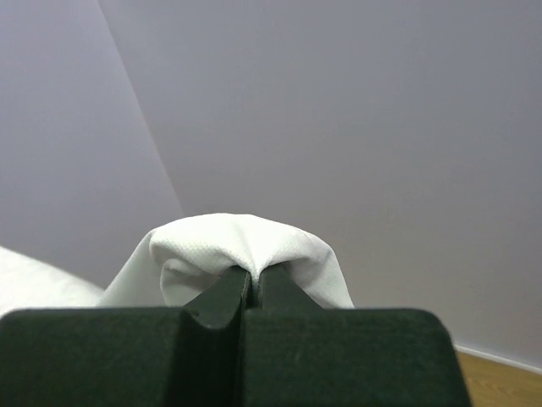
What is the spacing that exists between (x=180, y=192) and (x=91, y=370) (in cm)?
103.0

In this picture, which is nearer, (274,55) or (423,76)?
(423,76)

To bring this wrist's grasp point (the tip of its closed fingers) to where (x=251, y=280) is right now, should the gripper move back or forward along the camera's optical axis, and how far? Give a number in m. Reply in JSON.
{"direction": "back", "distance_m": 0.045}

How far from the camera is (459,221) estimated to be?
604 millimetres

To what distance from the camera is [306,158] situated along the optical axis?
28.08 inches

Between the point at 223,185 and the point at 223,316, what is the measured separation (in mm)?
844

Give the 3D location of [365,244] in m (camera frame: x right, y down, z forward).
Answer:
(0.207, 0.088, 0.746)

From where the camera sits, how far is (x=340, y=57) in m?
0.569

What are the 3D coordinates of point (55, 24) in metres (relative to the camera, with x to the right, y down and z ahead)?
(-0.491, -0.407, 0.740)

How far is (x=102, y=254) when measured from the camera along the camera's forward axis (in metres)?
0.869

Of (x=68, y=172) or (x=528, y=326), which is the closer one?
(x=528, y=326)

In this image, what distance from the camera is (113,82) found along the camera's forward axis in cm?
86.0

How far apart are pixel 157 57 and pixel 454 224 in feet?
2.461

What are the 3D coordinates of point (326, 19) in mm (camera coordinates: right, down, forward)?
(88, -309, 547)

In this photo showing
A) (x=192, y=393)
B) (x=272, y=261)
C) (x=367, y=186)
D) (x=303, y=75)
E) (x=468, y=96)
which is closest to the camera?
(x=192, y=393)

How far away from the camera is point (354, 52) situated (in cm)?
55.3

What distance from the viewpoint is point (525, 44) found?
43.4 centimetres

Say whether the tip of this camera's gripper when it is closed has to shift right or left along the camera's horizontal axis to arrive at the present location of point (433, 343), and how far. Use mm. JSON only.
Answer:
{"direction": "right", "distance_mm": 21}

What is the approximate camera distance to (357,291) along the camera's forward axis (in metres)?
0.834

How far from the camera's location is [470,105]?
503 mm

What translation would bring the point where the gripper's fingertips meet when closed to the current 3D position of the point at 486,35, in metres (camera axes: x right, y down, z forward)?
(0.298, -0.252, 0.300)

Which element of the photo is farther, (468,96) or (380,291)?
(380,291)

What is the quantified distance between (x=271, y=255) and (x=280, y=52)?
58.6cm

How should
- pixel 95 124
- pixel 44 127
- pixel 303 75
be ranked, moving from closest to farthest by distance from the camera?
pixel 303 75, pixel 44 127, pixel 95 124

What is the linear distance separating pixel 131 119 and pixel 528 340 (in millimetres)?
1058

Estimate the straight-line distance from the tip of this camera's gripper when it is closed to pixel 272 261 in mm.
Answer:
33

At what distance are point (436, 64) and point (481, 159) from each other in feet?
0.554
